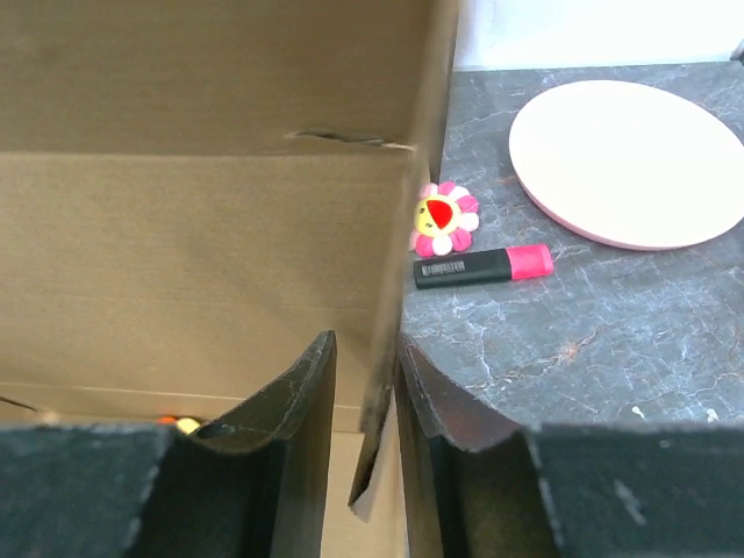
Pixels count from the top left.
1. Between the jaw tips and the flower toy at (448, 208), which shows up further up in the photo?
the flower toy at (448, 208)
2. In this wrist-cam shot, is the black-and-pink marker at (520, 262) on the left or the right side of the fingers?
right
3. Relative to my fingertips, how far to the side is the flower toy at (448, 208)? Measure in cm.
right 6.7
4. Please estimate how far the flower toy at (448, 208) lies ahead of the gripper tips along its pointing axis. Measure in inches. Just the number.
8.0
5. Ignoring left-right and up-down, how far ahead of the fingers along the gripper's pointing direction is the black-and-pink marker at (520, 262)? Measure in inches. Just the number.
6.0
